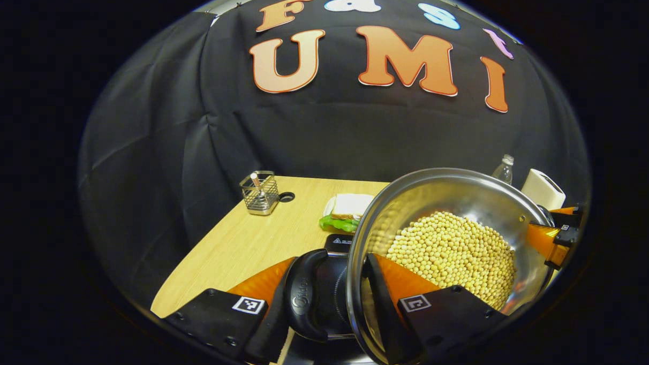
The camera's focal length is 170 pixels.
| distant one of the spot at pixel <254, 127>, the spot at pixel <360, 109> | the spot at pixel <254, 127> |
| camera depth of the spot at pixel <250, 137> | 64.8 centimeters |
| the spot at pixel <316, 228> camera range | 39.6 centimeters |
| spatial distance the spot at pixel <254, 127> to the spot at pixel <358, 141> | 41.0 centimeters |
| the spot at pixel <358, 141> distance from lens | 55.2 centimeters |
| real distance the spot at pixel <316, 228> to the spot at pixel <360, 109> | 41.9 centimeters |
